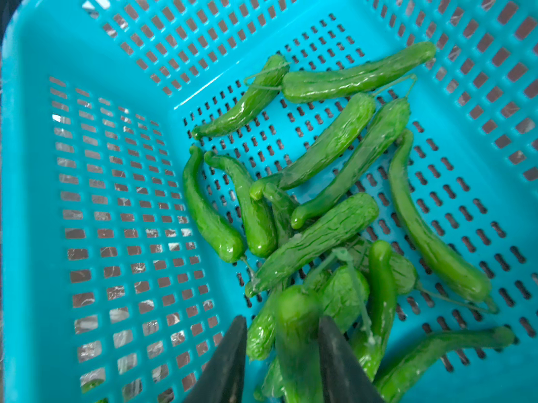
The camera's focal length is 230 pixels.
After going 1.6 cm forward, am I still short of the teal basket at (123, 297)? (Y/N)
Answer: Y
What's the remaining forward stroke to the small green pepper at (256, 210)?
Answer: Approx. 9.3 cm
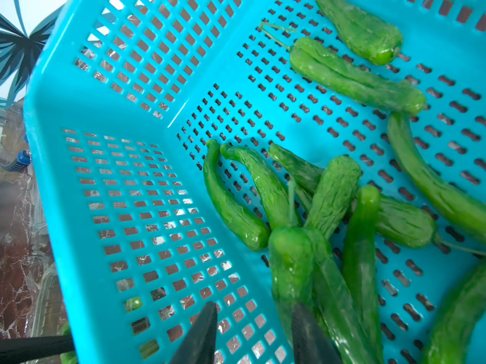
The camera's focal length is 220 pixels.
After going 11 cm forward, am I still short of the teal basket at (158, 76)? (Y/N)
Answer: Y
What's the remaining forward stroke to the green pepper at (241, 221)?
Answer: Approx. 7.1 cm
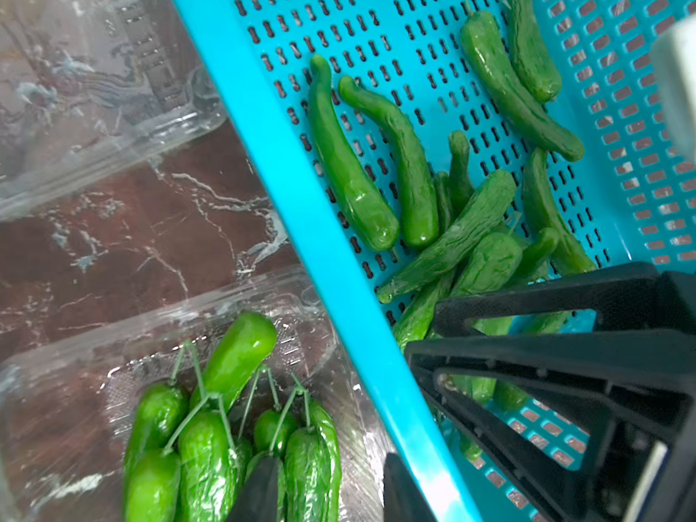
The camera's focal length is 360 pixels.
After going 35 cm forward, am I still short of the teal basket at (369, 8)? (Y/N)
Answer: N
What's the remaining forward stroke to the green pepper at (366, 209)?
Answer: Approx. 11.8 cm
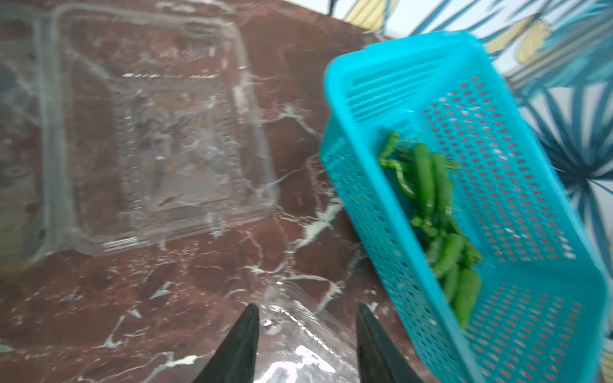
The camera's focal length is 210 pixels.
After going 52 cm forward, am I still short of the green pepper at (420, 149)? (Y/N)
Answer: N
What's the remaining forward stroke to the teal basket at (422, 86)?
Answer: Approx. 28.1 cm
